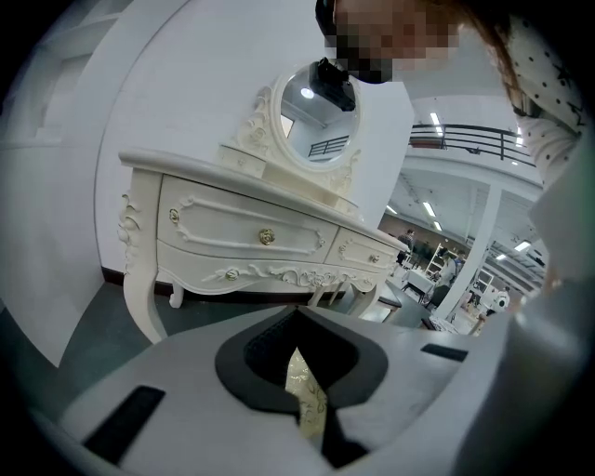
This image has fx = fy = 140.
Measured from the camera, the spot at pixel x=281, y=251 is 311 mm away.
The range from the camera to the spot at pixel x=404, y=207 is 4686 mm.
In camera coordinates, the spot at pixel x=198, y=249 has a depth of 214 mm.
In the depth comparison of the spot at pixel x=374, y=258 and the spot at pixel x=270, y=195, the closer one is the spot at pixel x=270, y=195.
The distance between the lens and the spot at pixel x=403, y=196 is 4157 mm.
